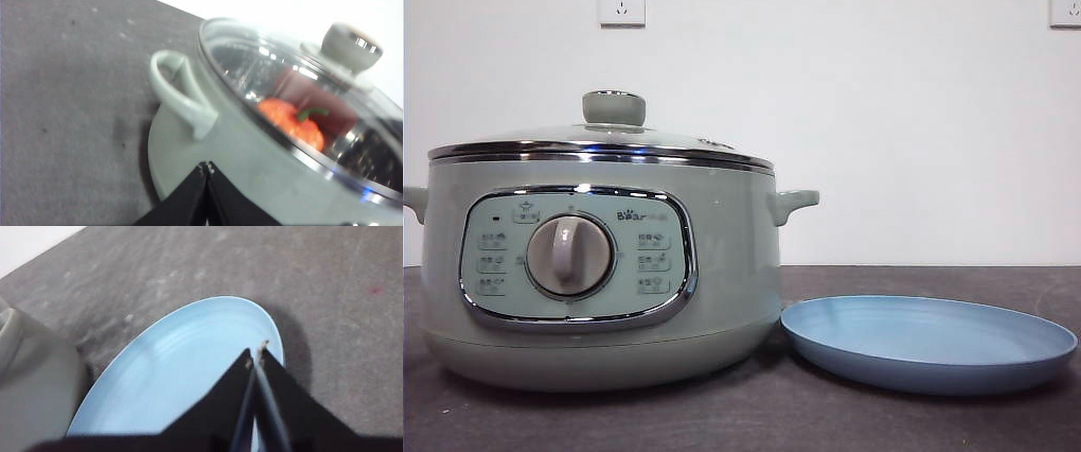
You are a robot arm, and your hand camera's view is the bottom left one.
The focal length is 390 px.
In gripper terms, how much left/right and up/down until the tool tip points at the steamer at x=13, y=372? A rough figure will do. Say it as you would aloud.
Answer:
left: seven inches and down: four inches
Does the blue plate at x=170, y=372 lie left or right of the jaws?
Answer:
left
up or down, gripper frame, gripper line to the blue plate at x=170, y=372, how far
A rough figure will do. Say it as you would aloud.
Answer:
down: five inches
